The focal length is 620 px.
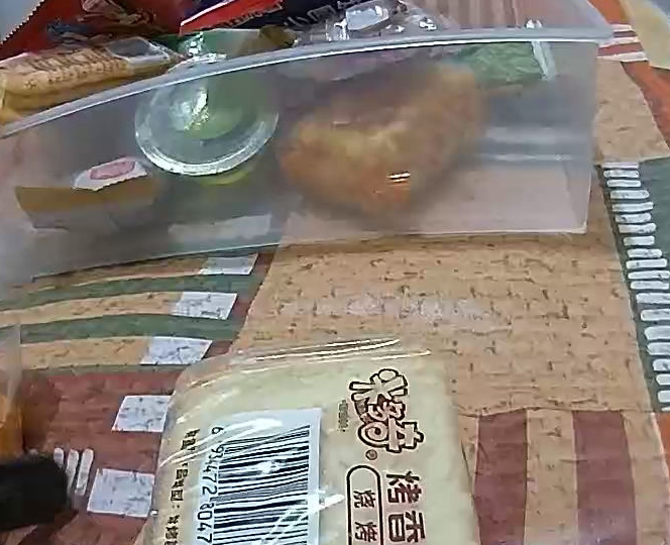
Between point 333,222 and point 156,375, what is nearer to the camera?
point 156,375

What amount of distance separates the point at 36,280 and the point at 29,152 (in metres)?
0.069

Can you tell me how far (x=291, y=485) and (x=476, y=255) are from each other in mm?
117

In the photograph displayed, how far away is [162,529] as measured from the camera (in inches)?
3.59

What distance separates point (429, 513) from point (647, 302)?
0.109 m

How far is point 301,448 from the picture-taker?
10.1cm

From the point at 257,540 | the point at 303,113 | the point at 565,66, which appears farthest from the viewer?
the point at 303,113

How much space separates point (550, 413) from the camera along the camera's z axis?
13.8 cm

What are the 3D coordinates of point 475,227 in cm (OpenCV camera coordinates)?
(4.5, -1.6, 19.9)

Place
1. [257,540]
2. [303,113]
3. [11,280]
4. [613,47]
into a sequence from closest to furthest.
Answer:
[257,540] < [303,113] < [11,280] < [613,47]

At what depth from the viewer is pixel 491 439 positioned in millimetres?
135

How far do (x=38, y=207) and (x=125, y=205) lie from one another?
0.037m

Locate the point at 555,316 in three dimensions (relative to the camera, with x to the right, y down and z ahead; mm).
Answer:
(61, 10, 166)

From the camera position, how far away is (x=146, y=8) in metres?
0.257

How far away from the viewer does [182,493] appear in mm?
96

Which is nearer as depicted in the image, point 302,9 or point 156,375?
point 156,375

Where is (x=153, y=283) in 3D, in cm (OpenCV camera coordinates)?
(-6.5, 0.2, 21.8)

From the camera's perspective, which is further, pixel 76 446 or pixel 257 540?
pixel 76 446

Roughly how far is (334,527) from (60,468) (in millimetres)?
89

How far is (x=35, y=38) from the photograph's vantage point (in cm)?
24.2

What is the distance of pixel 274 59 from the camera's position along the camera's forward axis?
170 millimetres

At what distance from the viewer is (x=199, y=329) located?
0.622 feet

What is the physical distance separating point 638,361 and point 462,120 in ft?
0.270
